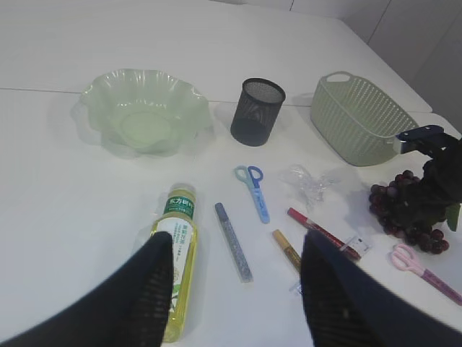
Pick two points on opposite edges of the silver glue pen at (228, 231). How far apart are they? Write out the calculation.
True span ~ 12.7 cm
Edge pixels: (217, 203), (248, 282)
Span in pixels = sqrt((248 - 217)**2 + (282 - 203)**2) = 85 px
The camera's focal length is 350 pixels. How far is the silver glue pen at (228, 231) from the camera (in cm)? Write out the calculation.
Distance from the camera = focal length * true span / span in pixels = 350 * 12.7 / 85 = 52.3 cm
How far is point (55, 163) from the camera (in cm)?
54.3
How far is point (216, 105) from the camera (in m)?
0.753
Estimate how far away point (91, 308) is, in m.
0.075
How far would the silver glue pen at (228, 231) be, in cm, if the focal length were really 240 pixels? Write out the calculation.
Distance from the camera = focal length * true span / span in pixels = 240 * 12.7 / 85 = 35.9 cm
